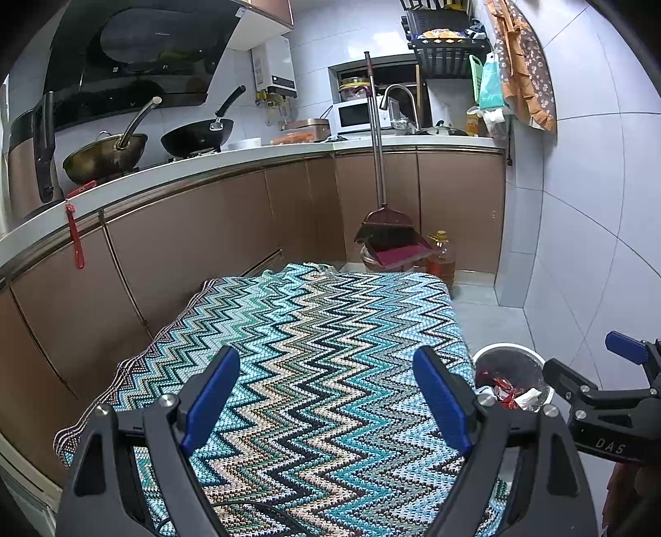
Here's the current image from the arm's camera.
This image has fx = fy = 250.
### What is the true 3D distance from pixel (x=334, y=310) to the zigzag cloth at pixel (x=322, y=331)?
5.9 cm

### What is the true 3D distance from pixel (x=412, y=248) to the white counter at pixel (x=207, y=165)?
89.2 cm

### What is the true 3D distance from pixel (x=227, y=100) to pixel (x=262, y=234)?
50.7 cm

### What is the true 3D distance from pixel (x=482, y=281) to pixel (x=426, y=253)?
48.6 cm

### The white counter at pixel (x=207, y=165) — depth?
58.0 cm

